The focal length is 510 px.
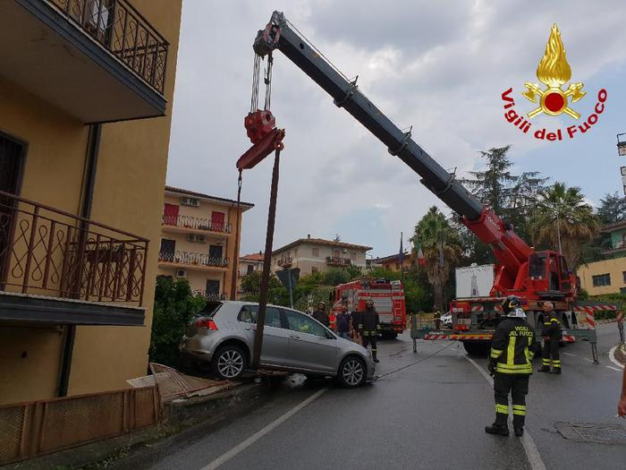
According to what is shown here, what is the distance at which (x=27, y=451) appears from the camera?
16.4 ft

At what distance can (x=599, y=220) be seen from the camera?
35531 mm

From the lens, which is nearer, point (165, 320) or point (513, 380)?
point (513, 380)

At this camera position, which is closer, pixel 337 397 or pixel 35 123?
pixel 35 123

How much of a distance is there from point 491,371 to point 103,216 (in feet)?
19.5

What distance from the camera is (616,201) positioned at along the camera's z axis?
72500 millimetres

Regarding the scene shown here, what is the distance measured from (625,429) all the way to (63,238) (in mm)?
7779

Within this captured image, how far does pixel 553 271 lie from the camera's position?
52.6ft

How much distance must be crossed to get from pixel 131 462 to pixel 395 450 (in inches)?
113

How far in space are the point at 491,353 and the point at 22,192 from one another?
6.25 m

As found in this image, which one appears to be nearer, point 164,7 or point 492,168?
point 164,7

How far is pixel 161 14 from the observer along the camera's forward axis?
30.1 ft

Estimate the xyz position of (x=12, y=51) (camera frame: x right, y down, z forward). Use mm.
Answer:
(-3312, -2018, 5594)

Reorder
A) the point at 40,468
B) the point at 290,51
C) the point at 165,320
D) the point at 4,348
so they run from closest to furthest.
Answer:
the point at 40,468, the point at 4,348, the point at 165,320, the point at 290,51

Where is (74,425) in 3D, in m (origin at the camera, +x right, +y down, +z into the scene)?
(-2.62, 2.09, 5.59)

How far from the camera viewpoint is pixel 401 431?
21.5 feet

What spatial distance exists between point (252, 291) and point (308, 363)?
45463mm

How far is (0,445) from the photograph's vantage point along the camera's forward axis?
4766mm

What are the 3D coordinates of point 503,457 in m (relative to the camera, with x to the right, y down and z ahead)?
(2.03, 2.37, 5.44)

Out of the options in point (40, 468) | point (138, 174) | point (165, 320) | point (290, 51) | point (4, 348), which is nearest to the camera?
point (40, 468)

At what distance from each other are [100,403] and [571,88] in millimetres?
14770

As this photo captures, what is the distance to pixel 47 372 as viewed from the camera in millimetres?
6652

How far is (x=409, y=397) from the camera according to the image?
8875mm
